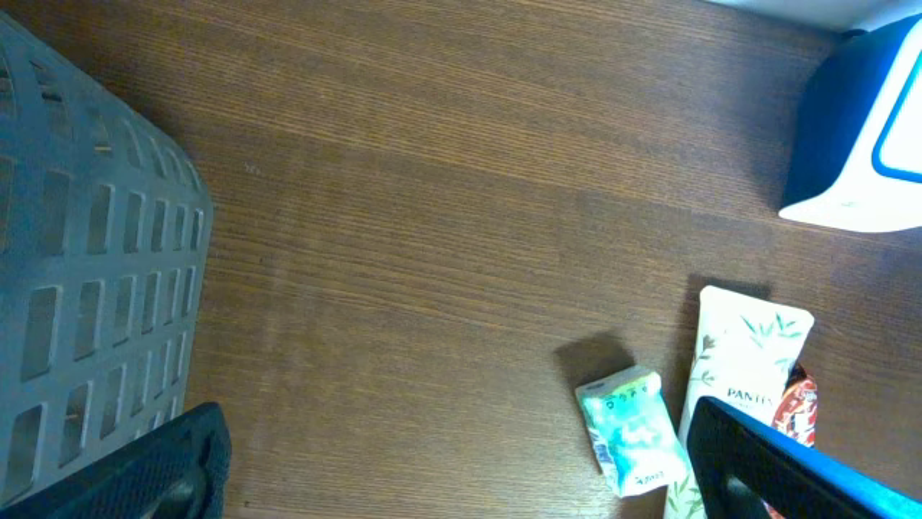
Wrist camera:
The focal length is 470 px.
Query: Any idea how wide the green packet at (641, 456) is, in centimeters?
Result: 5.3 centimeters
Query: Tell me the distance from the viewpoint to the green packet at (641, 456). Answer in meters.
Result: 0.297 meters
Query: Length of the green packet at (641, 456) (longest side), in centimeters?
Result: 7.5 centimeters
